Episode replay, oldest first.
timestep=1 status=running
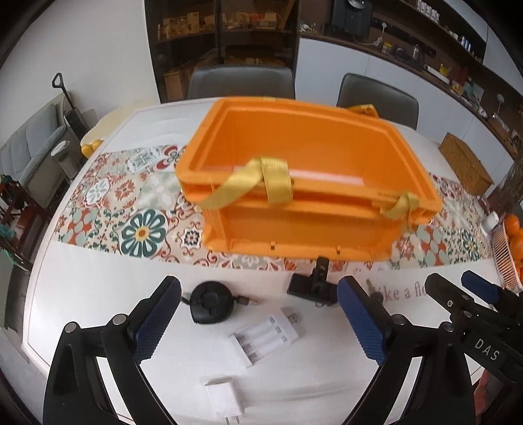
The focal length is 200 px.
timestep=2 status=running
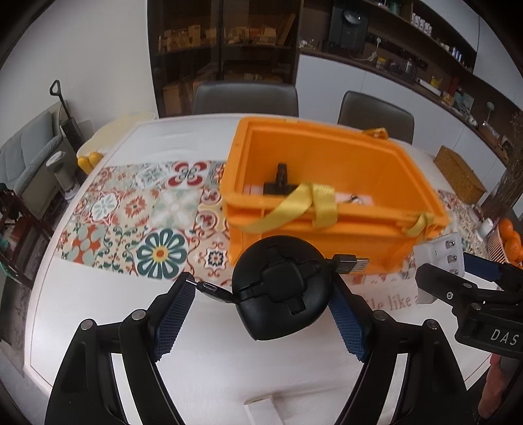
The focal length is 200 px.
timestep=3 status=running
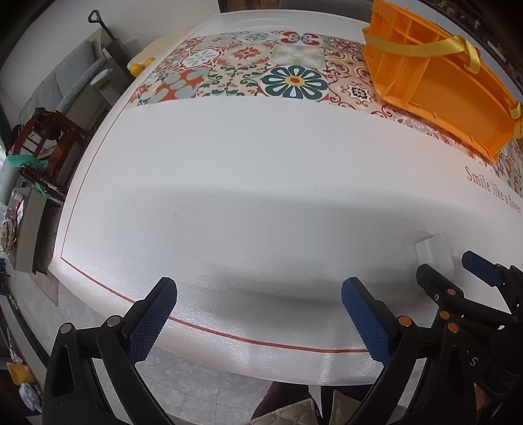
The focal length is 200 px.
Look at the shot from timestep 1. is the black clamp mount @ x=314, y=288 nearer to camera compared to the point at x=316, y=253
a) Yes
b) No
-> a
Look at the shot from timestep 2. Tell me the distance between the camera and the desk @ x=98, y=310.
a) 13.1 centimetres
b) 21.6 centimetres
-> b
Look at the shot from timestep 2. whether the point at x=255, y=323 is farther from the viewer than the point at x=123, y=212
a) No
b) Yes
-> a
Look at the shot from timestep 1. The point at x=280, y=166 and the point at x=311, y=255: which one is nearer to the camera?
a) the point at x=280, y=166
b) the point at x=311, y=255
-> a
